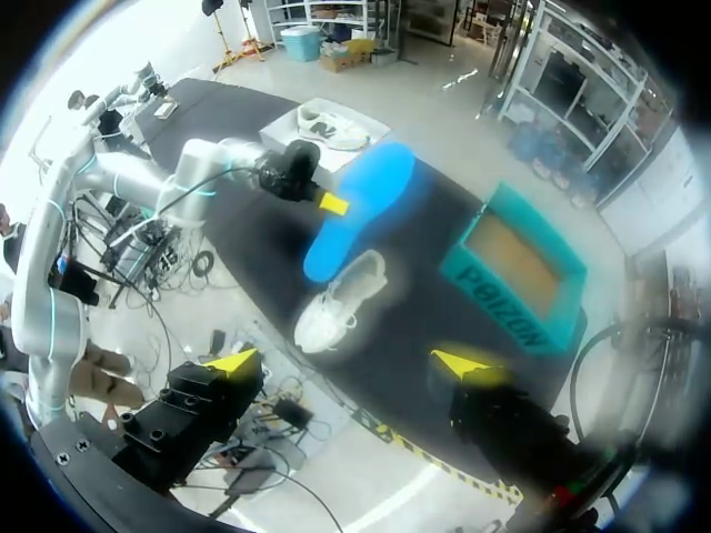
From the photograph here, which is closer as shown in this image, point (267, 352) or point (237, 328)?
point (267, 352)

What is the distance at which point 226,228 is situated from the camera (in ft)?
2.24

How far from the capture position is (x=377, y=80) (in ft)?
7.24

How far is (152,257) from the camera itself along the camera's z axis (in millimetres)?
1470

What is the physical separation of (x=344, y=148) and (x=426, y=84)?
2.60 metres

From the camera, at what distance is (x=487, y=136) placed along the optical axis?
6.026ft

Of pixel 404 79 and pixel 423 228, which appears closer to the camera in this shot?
pixel 423 228

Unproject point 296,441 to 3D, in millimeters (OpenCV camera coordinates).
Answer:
(-281, 931, 995)

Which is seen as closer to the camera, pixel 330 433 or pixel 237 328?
pixel 330 433

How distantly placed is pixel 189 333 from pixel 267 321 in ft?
2.11

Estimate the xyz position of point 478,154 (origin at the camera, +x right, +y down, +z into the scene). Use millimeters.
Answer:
(1215, -1068, 1755)

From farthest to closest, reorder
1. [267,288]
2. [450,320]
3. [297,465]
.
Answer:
[297,465], [267,288], [450,320]

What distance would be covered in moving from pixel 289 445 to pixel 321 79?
3.60 m

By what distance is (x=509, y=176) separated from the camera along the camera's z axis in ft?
5.47

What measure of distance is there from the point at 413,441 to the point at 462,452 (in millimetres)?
161

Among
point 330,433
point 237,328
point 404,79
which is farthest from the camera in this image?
point 404,79

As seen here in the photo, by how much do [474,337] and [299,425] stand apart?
1009mm

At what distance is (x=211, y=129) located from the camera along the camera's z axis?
0.89 metres

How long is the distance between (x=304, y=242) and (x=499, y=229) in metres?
0.60

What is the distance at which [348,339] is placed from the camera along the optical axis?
1.841 ft

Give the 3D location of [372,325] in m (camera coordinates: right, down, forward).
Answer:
(0.061, 0.141, 0.569)

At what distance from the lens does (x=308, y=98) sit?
2129mm

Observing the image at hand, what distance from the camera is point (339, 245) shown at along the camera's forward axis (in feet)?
1.20
